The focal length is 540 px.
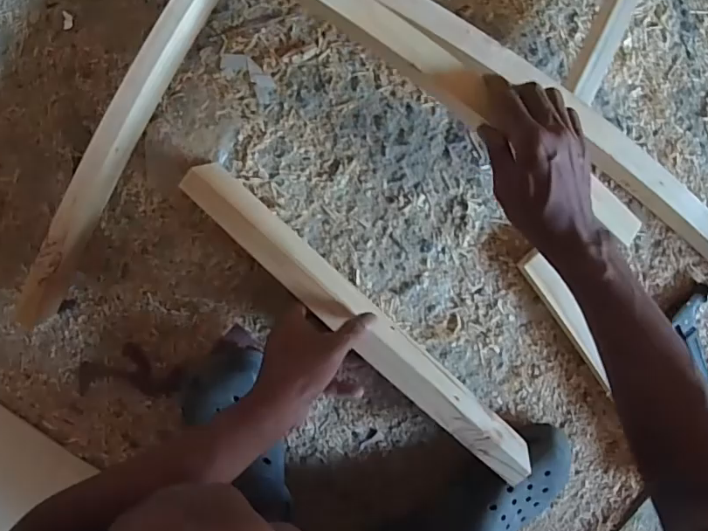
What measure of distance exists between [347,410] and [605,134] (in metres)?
0.42

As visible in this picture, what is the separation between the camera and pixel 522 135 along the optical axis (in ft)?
1.31

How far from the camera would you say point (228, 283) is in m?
0.60

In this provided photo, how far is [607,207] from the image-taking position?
18.02 inches

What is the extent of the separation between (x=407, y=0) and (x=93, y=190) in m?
0.37

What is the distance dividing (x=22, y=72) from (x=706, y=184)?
0.91 meters

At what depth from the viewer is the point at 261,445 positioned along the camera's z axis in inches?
16.66

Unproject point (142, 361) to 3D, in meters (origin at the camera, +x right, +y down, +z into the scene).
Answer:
(-0.251, 0.118, 0.600)

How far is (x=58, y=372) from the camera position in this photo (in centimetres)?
61.3

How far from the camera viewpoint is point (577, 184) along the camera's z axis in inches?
15.87

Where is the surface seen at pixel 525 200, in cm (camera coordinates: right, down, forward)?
(13.8, -5.0, 41.1)

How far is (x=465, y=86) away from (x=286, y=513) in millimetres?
480

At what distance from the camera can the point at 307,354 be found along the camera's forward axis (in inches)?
18.27

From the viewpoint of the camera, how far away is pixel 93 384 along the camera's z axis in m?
0.61

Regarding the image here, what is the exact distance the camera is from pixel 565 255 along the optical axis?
39.9 centimetres

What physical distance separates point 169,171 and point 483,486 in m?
0.51

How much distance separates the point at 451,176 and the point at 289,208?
182 millimetres

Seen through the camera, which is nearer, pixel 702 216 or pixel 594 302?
pixel 594 302

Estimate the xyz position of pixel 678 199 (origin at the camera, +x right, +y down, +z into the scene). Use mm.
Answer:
(367, -69, 519)
